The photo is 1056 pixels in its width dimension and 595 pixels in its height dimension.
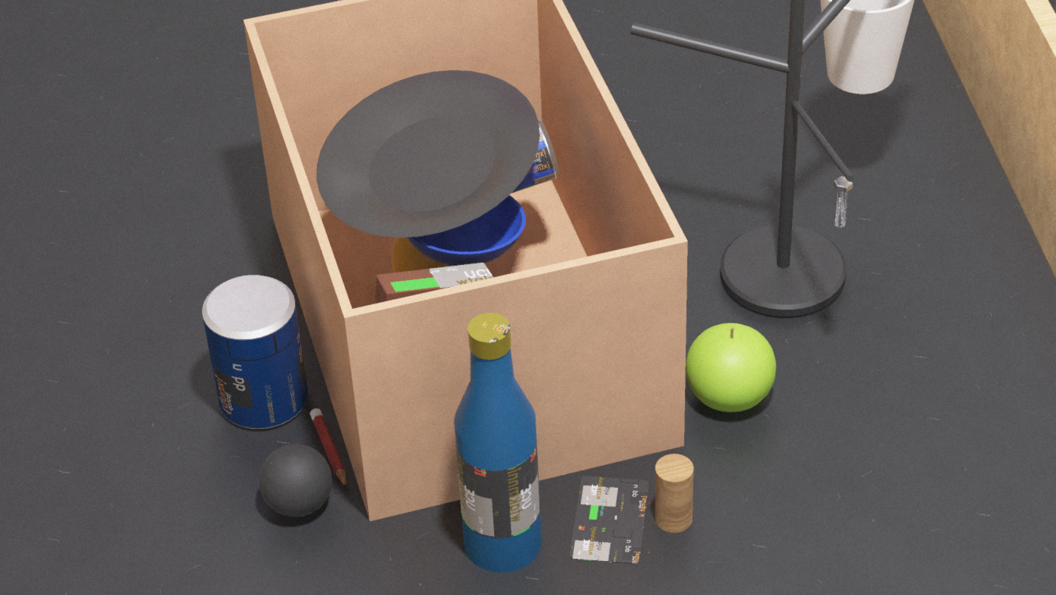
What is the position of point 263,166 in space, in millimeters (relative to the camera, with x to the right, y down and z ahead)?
(-245, -121, 2104)

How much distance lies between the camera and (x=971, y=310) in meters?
1.930

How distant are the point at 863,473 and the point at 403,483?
0.364 m

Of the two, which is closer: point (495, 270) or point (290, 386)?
point (290, 386)

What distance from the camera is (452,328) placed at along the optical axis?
5.471 ft

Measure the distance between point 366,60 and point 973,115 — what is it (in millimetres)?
580

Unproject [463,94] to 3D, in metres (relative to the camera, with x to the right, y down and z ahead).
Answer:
(-0.054, -0.170, 1.896)

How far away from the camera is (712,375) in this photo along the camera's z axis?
181.2cm

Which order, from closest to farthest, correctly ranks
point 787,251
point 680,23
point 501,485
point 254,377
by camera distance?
point 501,485 < point 254,377 < point 787,251 < point 680,23

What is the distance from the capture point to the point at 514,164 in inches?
71.88

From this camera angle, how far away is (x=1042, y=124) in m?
2.080

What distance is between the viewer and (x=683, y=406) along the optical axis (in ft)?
5.894

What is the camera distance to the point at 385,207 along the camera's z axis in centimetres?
183.8

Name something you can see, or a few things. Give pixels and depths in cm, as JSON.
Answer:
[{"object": "card", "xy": [609, 519], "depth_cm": 177.2}, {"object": "bottle", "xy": [497, 454], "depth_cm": 164.8}]

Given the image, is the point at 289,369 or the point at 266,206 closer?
the point at 289,369

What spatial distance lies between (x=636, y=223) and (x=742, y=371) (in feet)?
0.479

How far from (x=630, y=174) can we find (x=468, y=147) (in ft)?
0.525

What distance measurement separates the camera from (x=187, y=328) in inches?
76.72
